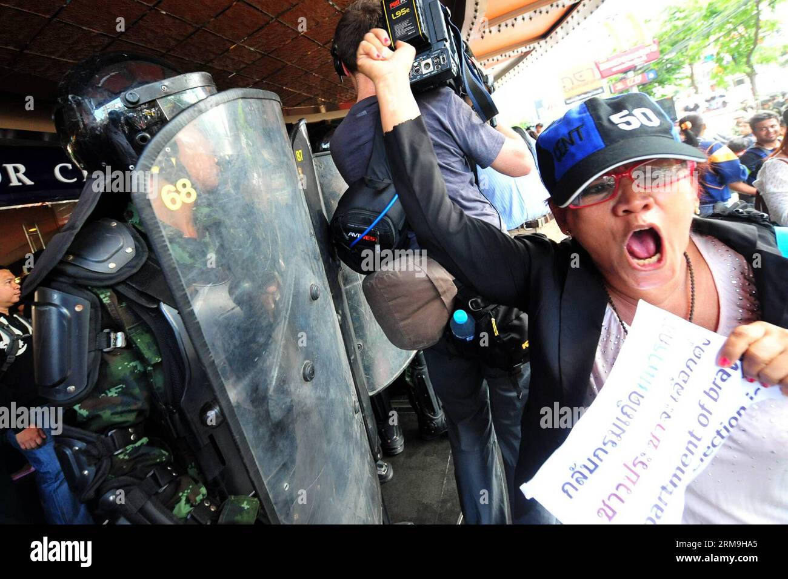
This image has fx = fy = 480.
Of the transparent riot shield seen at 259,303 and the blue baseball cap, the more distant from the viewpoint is the transparent riot shield.
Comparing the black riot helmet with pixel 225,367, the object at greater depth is the black riot helmet.
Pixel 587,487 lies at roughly 60 cm from the camera.
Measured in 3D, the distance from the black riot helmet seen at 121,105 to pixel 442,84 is 66 cm.
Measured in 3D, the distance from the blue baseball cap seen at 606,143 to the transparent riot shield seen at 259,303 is 59 cm.
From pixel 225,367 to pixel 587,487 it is 54 cm.
